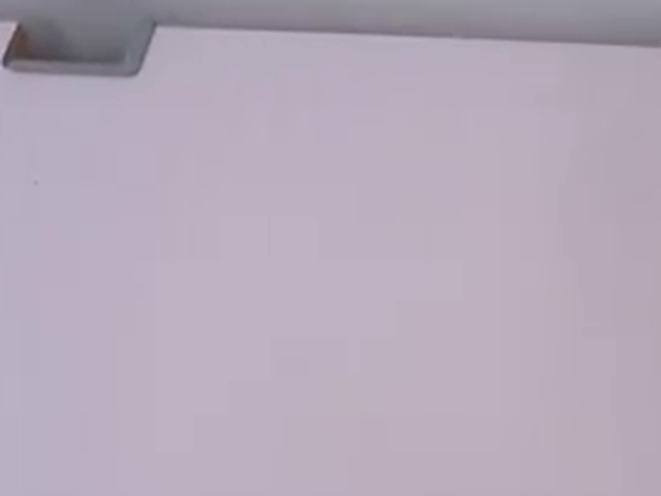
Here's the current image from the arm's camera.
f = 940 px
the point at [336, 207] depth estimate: 38.0 centimeters
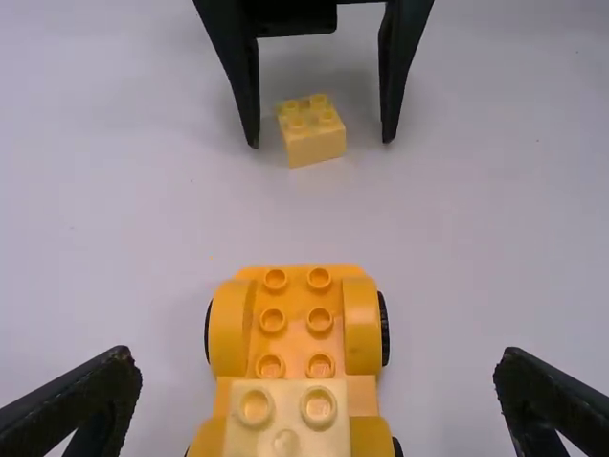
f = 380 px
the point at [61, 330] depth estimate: 15.6 centimeters
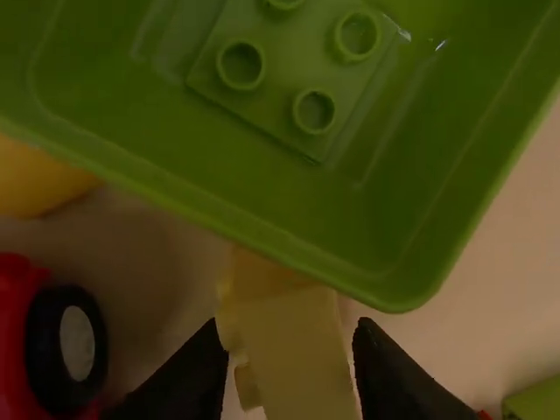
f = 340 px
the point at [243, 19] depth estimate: 6.4 centimeters
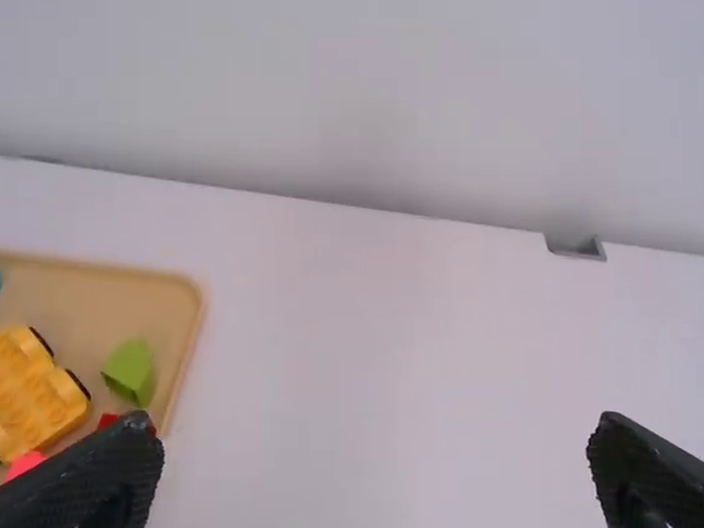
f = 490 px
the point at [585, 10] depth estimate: 38.3 centimeters
